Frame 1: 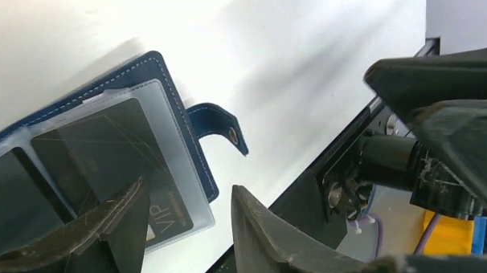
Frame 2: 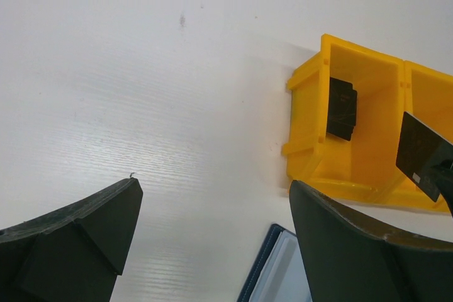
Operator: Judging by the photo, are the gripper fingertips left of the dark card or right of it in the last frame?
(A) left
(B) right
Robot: A
